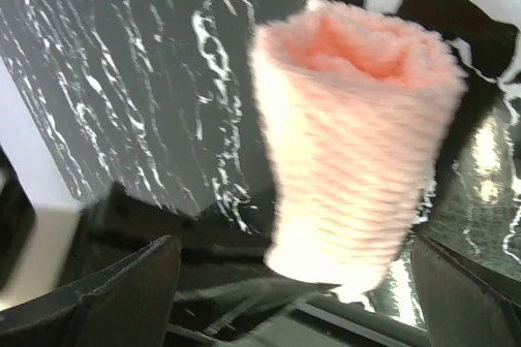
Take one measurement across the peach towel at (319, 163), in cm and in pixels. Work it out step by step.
Physical size ≈ 12.0 cm
Opposite edges: (277, 272), (378, 13)
Size in the image = √((378 − 277)² + (272 − 13)²) = 278 px
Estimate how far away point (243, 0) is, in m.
0.22
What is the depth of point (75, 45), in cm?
40.0
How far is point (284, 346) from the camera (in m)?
0.38
